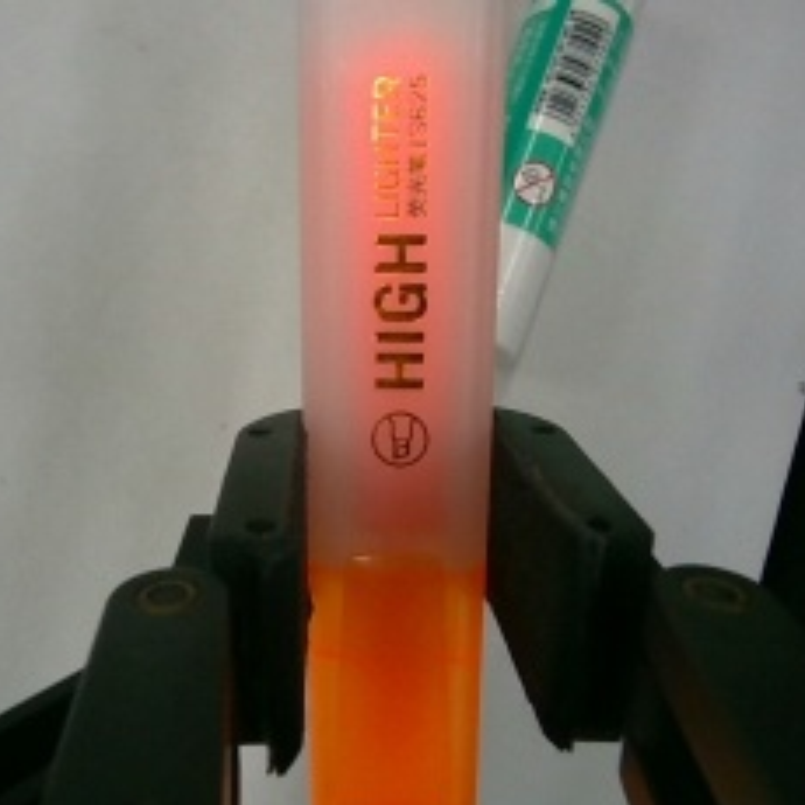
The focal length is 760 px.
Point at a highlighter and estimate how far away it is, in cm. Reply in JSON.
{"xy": [400, 57], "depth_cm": 7.3}
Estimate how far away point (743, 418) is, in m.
0.194
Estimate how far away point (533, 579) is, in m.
0.079
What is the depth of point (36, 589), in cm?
17.5
